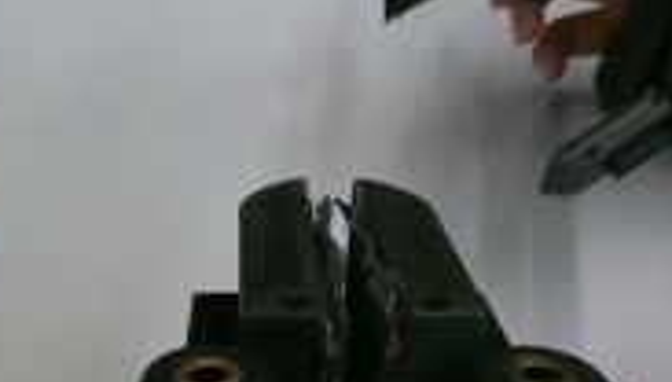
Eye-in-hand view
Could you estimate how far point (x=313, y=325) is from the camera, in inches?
3.1 inches

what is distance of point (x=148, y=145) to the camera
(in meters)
0.348 meters

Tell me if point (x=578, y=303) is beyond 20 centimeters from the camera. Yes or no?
yes

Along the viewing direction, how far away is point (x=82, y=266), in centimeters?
30.8 centimeters

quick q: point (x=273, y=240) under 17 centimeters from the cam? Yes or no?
yes

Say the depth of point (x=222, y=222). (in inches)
13.0 inches

